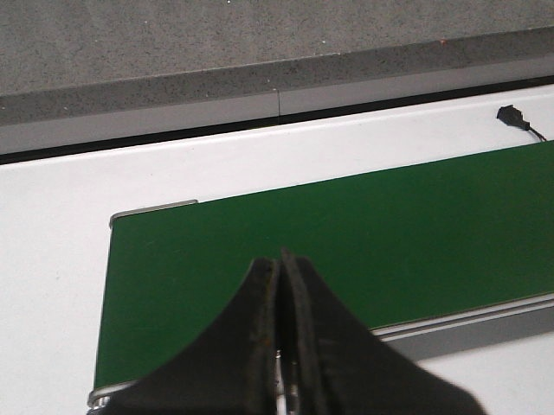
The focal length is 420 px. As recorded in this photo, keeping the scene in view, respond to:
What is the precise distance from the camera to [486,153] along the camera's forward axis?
1.332ft

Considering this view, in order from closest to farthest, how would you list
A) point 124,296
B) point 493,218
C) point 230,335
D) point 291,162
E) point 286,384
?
point 230,335, point 286,384, point 124,296, point 493,218, point 291,162

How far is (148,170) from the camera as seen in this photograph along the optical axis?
1.707 feet

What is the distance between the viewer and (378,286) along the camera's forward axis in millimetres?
316

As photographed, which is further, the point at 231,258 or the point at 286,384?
the point at 231,258

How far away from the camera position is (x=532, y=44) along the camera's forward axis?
540 millimetres

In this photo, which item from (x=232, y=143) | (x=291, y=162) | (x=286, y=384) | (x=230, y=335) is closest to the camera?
(x=230, y=335)

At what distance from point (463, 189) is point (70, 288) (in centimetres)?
37.6

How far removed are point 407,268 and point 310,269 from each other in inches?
9.47

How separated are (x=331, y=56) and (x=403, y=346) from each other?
0.331m

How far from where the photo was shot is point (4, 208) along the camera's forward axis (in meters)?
0.491

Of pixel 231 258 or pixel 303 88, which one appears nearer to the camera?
pixel 231 258

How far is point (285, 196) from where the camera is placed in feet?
1.263

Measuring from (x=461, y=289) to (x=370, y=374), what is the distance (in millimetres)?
278

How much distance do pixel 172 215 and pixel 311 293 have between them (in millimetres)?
303

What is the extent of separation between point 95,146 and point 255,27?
10.33 inches

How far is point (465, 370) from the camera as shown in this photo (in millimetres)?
336

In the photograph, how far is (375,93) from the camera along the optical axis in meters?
0.565

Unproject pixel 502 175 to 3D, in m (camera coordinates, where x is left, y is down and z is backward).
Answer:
(-0.202, -0.012, -0.385)

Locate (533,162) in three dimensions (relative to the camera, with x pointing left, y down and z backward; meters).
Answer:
(-0.235, -0.024, -0.394)

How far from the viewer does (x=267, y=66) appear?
50.1cm

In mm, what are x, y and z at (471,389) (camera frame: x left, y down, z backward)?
(-148, 154, -326)

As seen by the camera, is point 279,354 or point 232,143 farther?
point 232,143
